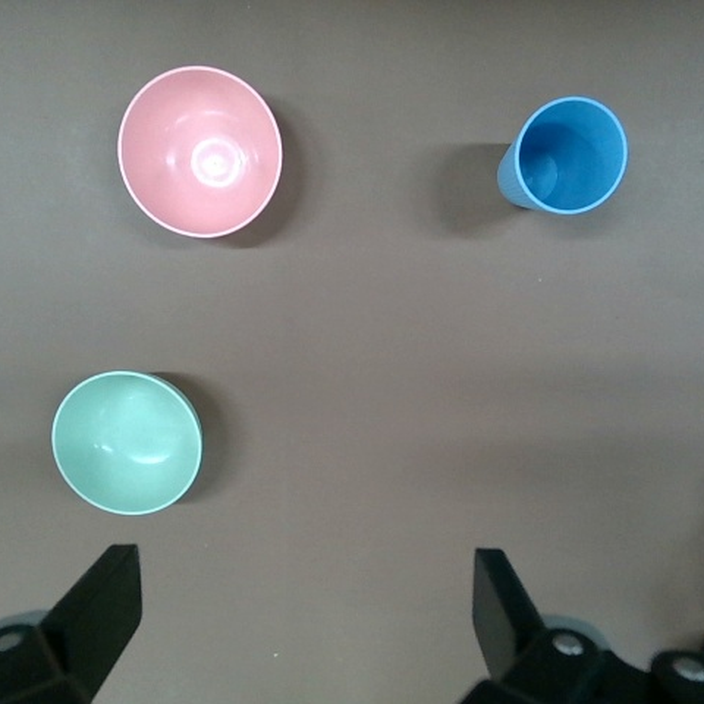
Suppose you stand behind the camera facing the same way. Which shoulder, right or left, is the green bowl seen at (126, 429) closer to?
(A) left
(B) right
A
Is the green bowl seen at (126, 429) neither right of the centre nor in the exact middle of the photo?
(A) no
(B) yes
B
